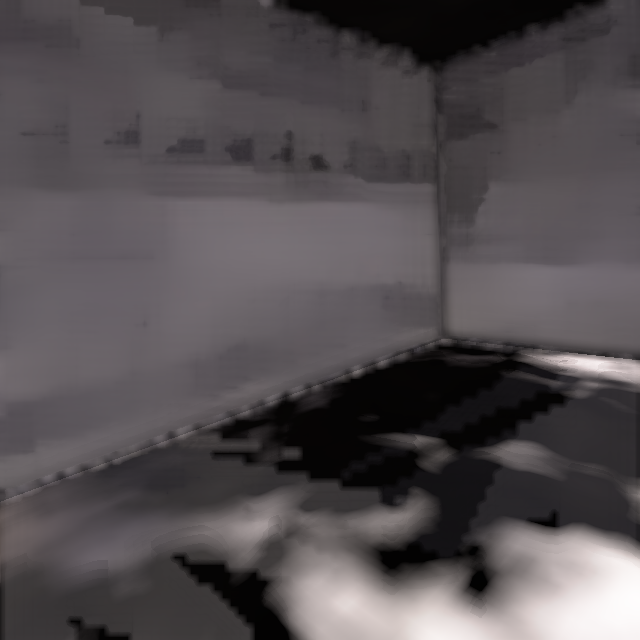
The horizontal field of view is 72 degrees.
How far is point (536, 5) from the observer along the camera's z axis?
6.67 inches

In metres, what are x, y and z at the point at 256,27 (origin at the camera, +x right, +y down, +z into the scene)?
(-0.022, -0.099, 0.150)

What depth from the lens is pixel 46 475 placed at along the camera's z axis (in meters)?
0.115

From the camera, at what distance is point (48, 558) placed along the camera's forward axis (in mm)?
85

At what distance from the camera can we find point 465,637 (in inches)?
2.43

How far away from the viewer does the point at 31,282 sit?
0.361ft

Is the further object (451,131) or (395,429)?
(451,131)

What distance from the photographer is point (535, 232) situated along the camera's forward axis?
201mm

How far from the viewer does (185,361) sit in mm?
140

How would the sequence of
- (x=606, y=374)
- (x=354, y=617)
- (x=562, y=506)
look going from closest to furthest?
(x=354, y=617) < (x=562, y=506) < (x=606, y=374)

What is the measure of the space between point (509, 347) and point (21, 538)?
0.199 metres

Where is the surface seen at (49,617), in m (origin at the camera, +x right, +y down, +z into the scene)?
(-0.043, 0.048, 0.071)

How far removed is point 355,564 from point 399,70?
0.672ft

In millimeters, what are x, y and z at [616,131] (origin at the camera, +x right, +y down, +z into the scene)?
(116, -74, 173)

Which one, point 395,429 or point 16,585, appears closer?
point 16,585

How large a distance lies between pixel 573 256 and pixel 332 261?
105 mm

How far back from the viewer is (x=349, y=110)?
18.3 cm

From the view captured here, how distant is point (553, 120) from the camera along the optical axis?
0.617ft

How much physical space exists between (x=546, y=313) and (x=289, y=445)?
14.3 cm

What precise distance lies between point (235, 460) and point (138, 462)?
2.8 centimetres

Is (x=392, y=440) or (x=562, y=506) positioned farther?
(x=392, y=440)

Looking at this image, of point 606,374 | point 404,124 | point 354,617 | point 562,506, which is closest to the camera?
point 354,617
